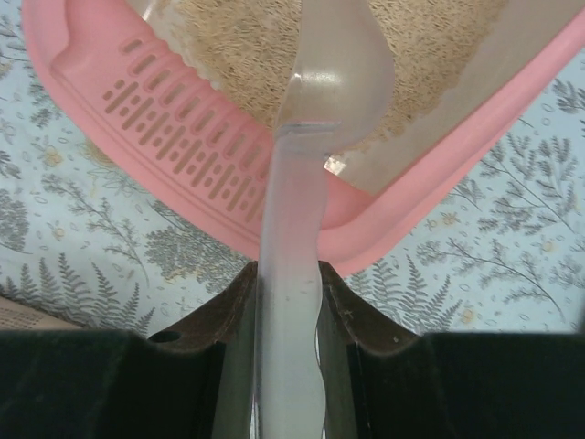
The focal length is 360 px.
how far is the point at <30, 325> from the point at <442, 73> in real life
Report lengths in centimetres. Format: JSON
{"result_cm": 38.9}

how far away is the point at <169, 148> from the camera in this shot
Report lengths in centimetres. Format: JSON
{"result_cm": 21.8}

Check whether the distance from the camera to the point at <543, 175> exceeds 50 cm. Format: JSON
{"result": false}

